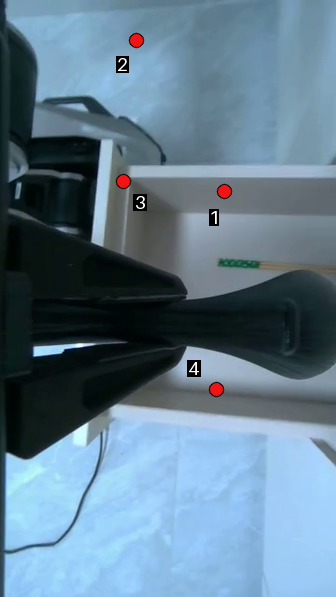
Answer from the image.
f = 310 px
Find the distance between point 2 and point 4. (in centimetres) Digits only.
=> 119.9
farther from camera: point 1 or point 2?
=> point 2
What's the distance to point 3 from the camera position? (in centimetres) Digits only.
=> 44.6
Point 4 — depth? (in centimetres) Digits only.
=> 52.2
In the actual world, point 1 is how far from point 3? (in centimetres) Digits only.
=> 16.0
